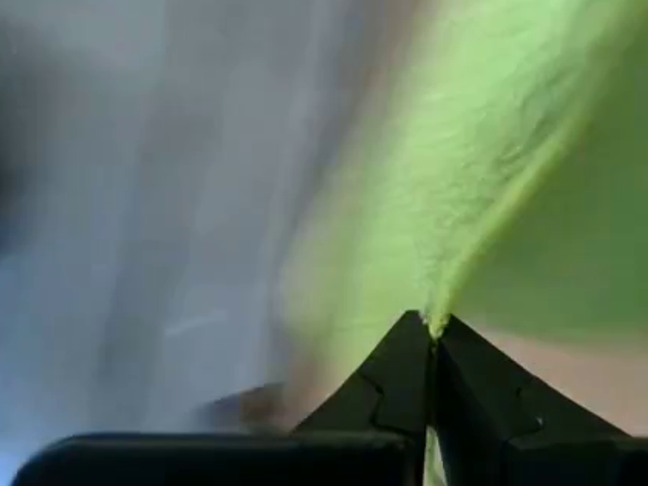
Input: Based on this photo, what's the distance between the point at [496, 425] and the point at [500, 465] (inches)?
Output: approx. 0.2 in
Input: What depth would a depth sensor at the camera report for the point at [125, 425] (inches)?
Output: approx. 20.1 in
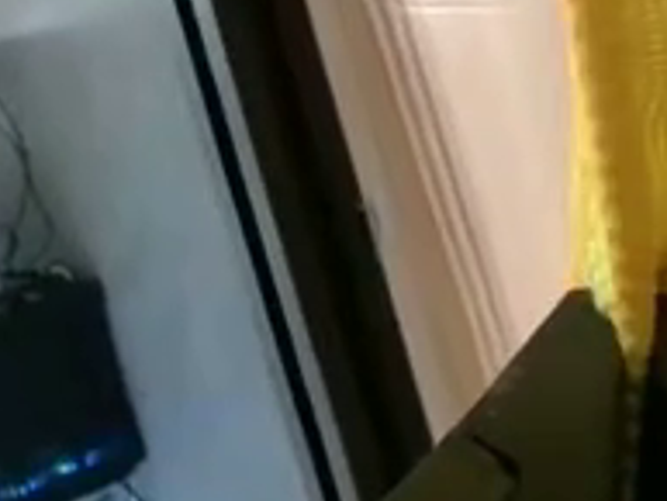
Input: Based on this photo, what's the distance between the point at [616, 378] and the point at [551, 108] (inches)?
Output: approx. 3.9 in
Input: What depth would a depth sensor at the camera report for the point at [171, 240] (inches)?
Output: approx. 85.6 in
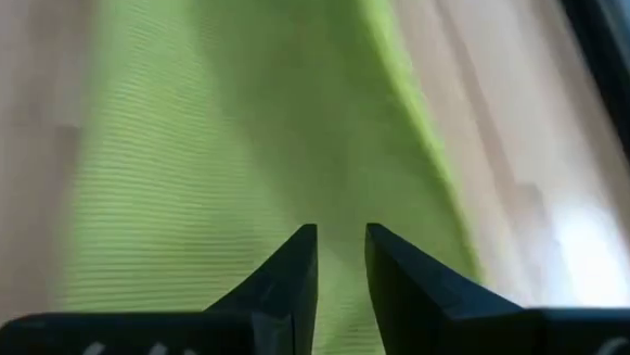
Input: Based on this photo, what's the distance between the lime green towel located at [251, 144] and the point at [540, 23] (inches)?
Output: approx. 7.7 in
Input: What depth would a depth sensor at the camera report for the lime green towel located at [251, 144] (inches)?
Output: approx. 5.8 in
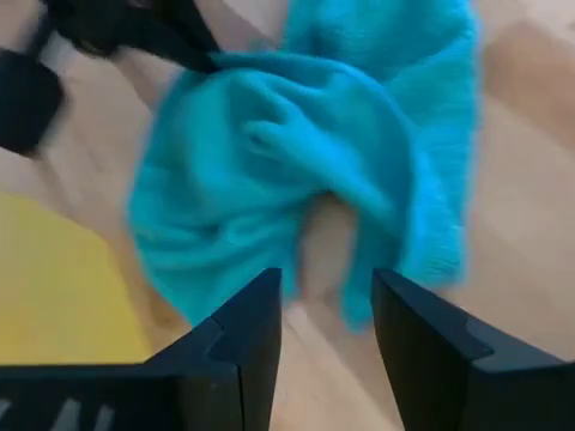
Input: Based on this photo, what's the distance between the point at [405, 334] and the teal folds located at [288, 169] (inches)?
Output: approx. 4.5 in
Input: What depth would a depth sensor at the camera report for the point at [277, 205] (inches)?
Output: approx. 7.5 in
